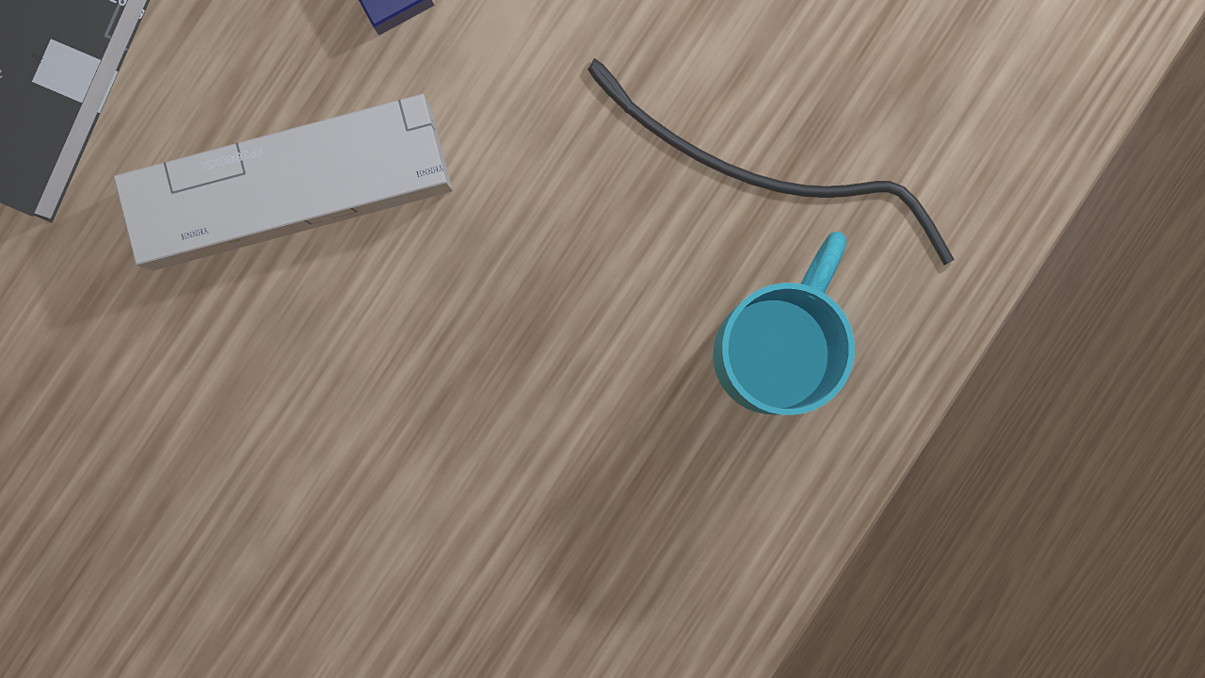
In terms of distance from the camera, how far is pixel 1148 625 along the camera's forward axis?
1.625 meters

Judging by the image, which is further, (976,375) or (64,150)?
(976,375)

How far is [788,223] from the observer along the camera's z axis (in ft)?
3.118

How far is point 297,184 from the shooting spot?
918 millimetres

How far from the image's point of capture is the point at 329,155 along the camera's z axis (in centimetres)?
91.8

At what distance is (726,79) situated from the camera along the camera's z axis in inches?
37.57

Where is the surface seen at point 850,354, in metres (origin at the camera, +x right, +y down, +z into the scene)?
(0.124, 0.008, 0.854)

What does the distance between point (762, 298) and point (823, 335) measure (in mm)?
50

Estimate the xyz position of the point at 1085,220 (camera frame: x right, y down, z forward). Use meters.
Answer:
(0.463, -0.113, 1.642)

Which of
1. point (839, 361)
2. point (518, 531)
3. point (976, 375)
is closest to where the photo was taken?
point (839, 361)

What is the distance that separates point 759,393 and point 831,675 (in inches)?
29.72

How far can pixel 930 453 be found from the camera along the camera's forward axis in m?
1.635

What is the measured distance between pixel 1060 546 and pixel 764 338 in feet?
2.601

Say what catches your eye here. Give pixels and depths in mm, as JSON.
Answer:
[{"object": "box", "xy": [282, 183], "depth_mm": 918}]

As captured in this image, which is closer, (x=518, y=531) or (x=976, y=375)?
(x=518, y=531)

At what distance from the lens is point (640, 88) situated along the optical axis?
955 millimetres

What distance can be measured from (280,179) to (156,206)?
0.222ft

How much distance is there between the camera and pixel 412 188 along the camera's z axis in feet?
3.008
